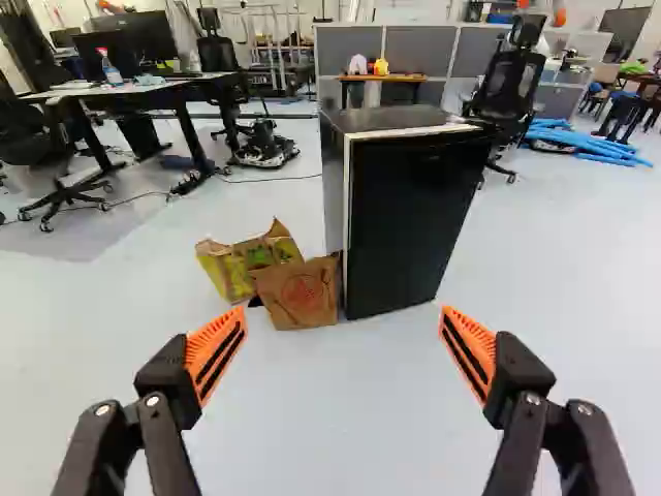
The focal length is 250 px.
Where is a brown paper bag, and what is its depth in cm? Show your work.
Location: (296, 293)
Edges: (263, 302), (337, 288)
Apparent span = √((337 - 263)² + (302 - 288)²) = 75 px
Actual span ≈ 30.9 cm
Distance from the camera = focal length · actual span / apparent span = 250 · 30.9 / 75 = 103.0 cm
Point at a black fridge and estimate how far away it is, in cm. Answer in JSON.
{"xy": [403, 169], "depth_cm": 70.8}
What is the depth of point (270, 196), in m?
2.028
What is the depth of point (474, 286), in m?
1.292
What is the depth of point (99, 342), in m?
1.046
